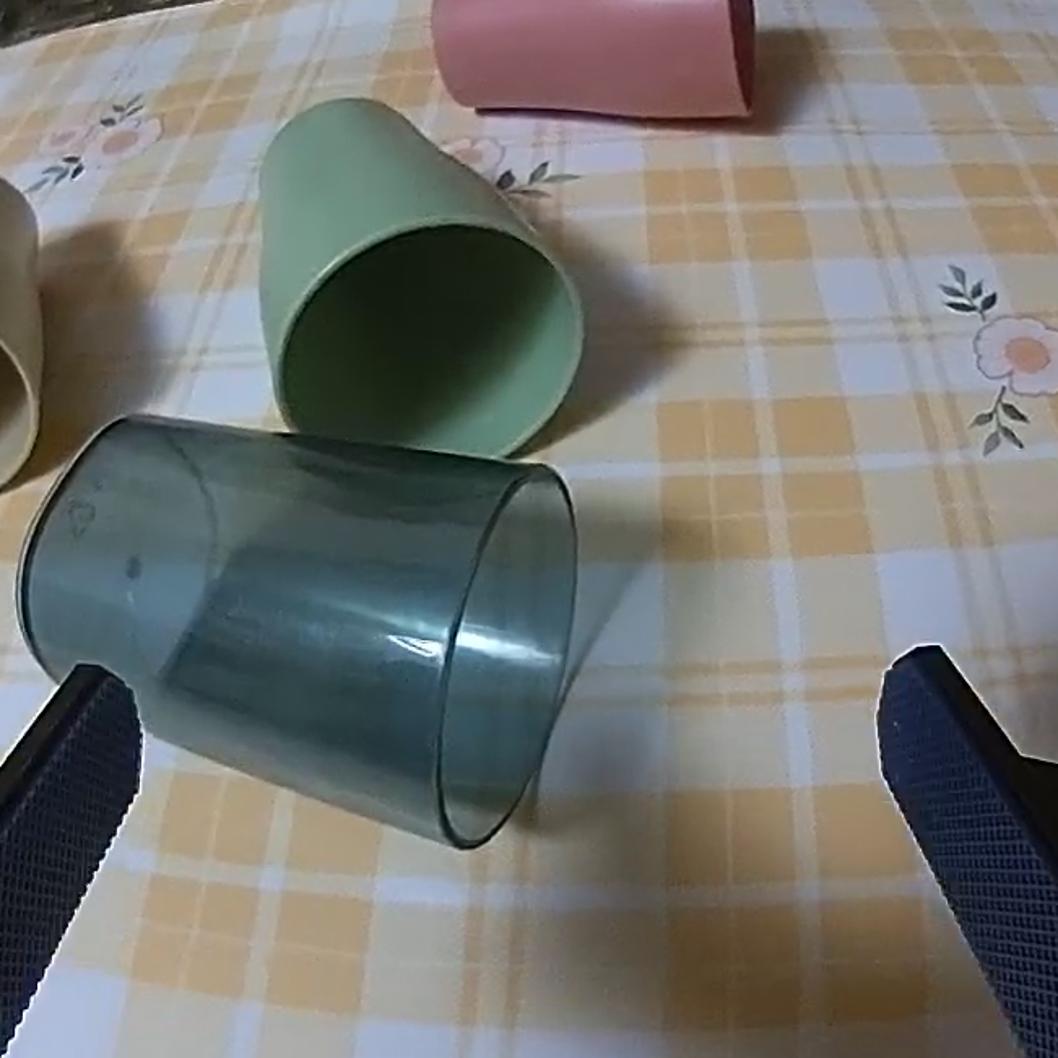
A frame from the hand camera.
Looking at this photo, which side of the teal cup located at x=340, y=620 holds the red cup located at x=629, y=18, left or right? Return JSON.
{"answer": "right"}
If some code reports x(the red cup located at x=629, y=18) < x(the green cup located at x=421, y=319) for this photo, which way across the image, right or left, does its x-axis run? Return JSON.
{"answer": "left"}
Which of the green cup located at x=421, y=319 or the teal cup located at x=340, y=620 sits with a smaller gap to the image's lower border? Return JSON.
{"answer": "the teal cup"}
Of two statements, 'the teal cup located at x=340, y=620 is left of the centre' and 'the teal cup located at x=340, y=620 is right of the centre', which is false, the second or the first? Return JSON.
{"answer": "the second"}
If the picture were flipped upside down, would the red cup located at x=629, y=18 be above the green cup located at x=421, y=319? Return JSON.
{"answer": "no"}
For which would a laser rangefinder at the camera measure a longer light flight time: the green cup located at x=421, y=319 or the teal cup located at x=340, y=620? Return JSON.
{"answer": "the green cup"}
